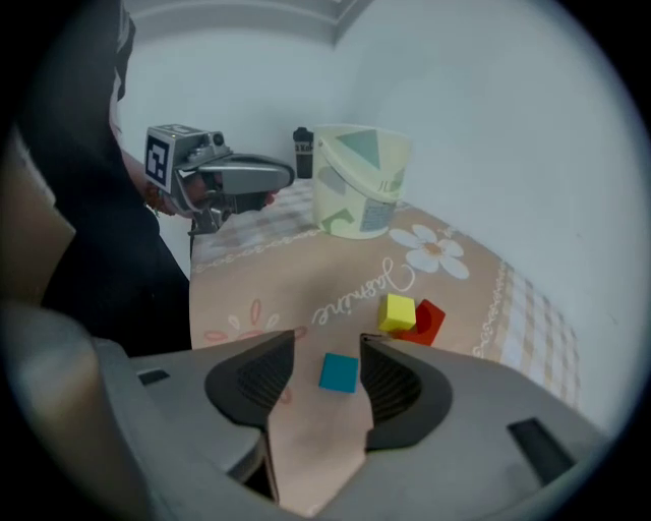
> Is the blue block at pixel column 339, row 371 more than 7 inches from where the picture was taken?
nope
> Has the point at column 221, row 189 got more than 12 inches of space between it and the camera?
nope
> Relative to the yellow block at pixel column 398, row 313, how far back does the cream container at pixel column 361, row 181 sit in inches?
2.8 inches
